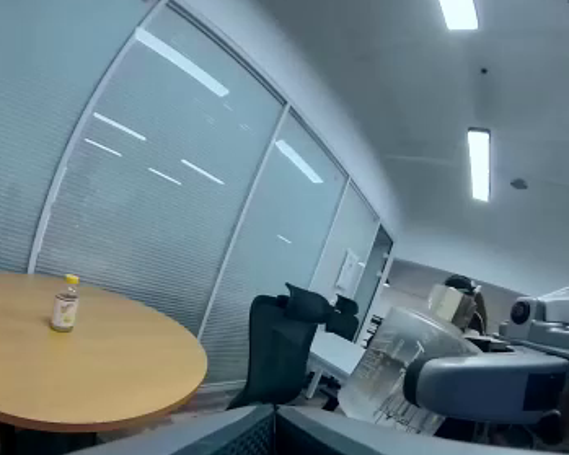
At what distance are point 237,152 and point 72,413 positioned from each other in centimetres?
160.9

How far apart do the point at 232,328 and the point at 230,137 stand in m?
1.387

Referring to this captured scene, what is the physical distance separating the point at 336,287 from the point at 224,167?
6.329ft

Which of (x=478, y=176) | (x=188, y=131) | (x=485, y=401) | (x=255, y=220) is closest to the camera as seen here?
(x=485, y=401)

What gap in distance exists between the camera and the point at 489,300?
3207 mm

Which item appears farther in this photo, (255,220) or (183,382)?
(255,220)

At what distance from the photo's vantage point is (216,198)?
1.584 m

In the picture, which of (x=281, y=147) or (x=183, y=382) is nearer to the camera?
(x=183, y=382)

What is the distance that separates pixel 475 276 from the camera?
3238 mm

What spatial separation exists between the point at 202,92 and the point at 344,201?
1.760 meters

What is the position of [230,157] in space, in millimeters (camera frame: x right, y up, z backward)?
(-346, 467, -1625)

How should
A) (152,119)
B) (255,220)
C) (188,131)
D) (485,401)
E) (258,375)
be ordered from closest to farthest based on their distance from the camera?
(485,401) < (258,375) < (152,119) < (188,131) < (255,220)

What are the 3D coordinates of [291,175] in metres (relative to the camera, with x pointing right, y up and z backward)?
(0.053, 0.425, -2.040)

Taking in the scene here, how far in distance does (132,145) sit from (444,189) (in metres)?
4.191

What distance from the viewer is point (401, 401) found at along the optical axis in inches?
4.10

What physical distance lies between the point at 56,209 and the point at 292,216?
5.371ft

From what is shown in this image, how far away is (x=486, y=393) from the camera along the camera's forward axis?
0.235 feet

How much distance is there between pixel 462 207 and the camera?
3665 millimetres

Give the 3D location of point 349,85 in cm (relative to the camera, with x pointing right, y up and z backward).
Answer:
(65.8, 147.6, -245.5)

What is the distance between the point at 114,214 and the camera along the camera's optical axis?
115.3 centimetres

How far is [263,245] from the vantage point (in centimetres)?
192.0

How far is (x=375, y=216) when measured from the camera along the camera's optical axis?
10.739 feet

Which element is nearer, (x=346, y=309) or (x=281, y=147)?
(x=281, y=147)
